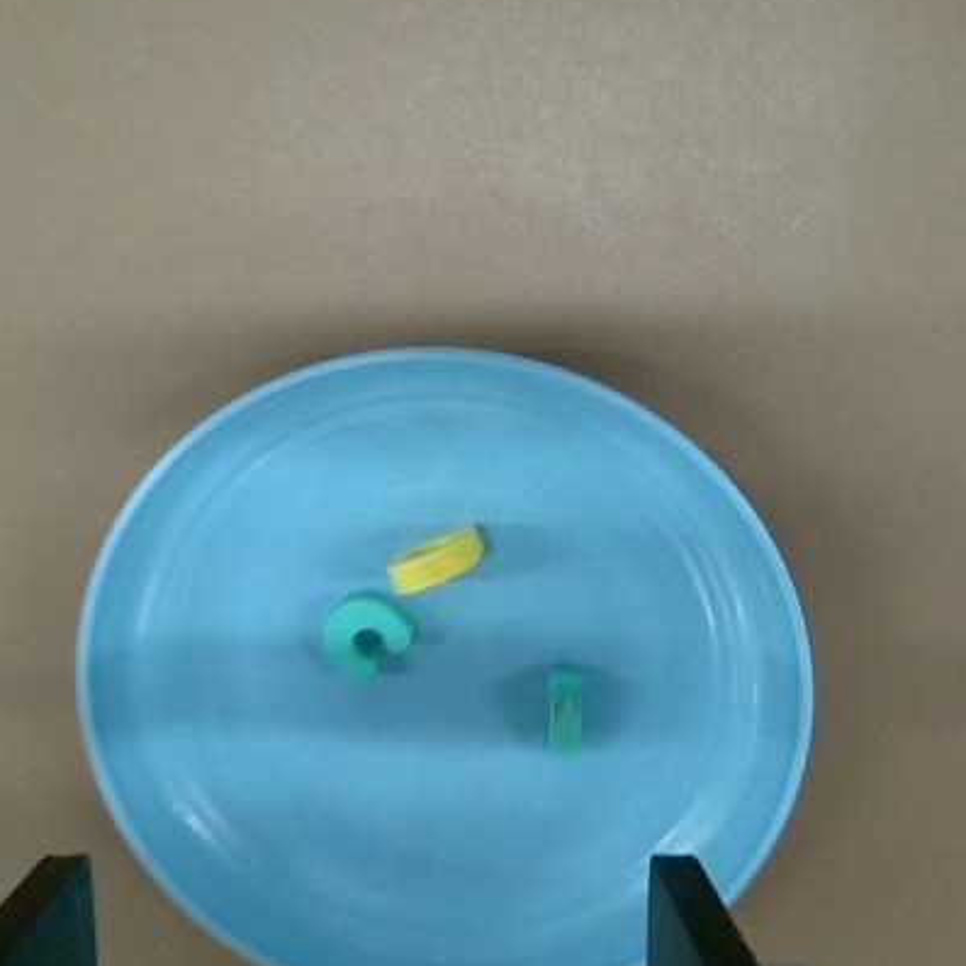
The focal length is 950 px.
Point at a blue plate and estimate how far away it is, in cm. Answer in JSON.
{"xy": [385, 838], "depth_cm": 29.6}
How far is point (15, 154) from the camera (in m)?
0.248
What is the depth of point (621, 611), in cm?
26.8
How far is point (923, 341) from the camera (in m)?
0.245
